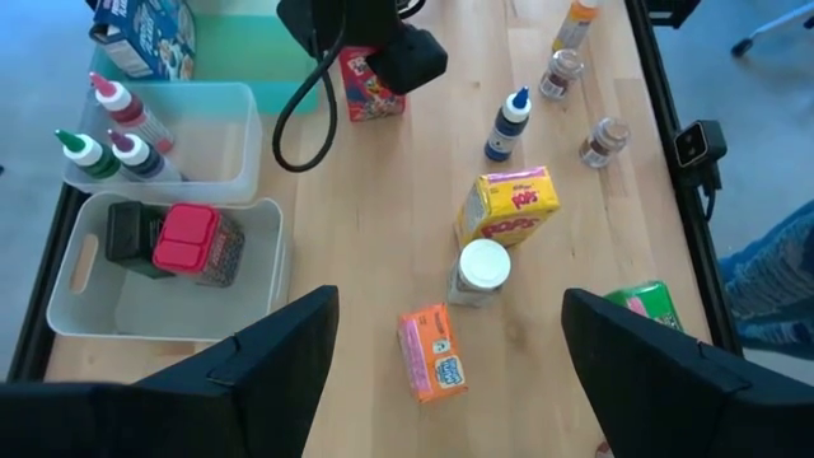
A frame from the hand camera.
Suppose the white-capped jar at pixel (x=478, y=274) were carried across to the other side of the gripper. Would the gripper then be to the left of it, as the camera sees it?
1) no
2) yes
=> 1
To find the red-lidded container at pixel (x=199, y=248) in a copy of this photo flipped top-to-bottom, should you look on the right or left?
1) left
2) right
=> 1
